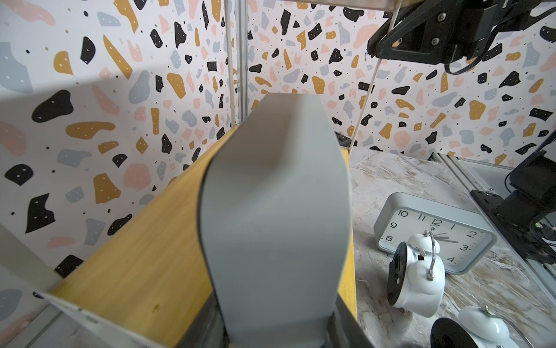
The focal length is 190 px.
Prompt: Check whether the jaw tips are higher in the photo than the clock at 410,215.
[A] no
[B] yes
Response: A

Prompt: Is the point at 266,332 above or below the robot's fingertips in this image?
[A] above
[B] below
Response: B

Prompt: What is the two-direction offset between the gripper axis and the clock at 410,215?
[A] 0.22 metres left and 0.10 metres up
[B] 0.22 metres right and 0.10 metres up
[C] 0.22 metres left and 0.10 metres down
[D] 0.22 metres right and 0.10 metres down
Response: D

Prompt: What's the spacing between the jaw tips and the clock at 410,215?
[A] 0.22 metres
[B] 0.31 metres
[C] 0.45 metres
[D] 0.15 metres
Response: B

